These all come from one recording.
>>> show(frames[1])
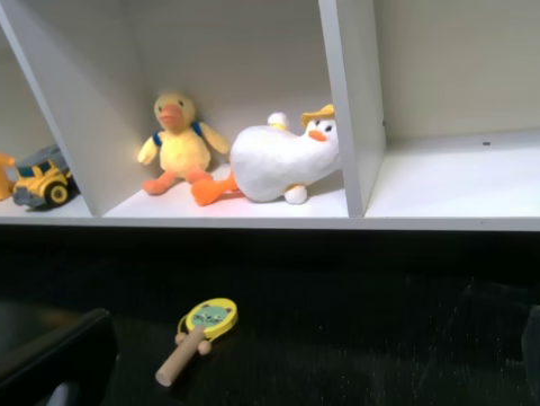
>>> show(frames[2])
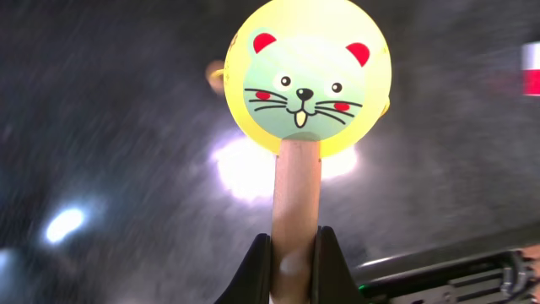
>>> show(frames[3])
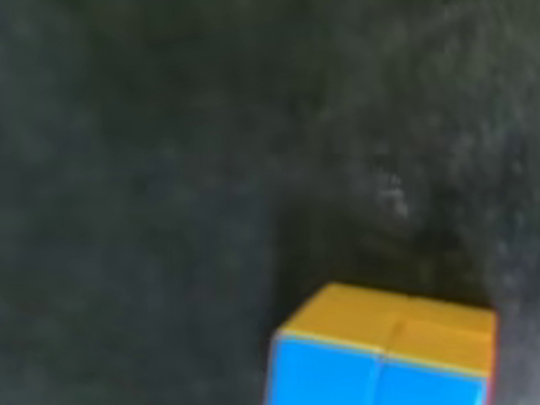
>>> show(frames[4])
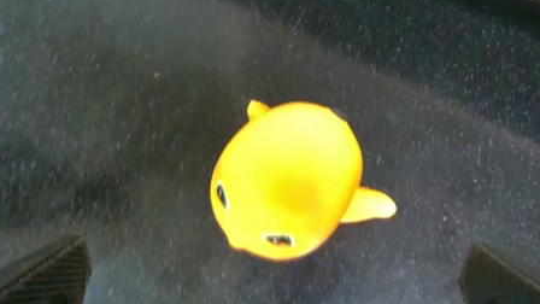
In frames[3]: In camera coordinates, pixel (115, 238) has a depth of 24.4 centimeters.
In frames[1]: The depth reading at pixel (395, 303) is 33.0 centimeters.
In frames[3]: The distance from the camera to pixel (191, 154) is 23.3 centimeters.
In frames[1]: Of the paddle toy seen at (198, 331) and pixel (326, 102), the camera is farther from pixel (326, 102).
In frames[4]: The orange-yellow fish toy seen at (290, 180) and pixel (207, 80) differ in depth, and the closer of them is the orange-yellow fish toy seen at (290, 180).
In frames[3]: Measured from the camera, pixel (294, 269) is 22.8 centimeters away.
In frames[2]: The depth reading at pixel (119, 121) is 25.8 centimeters.
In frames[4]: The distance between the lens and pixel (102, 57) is 32.8 centimeters.
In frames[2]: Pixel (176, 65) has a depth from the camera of 25.2 centimeters.
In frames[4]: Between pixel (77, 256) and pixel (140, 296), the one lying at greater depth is pixel (140, 296).
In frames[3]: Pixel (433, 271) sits 21.6 centimeters from the camera.
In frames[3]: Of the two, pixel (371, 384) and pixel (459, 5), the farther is pixel (459, 5).
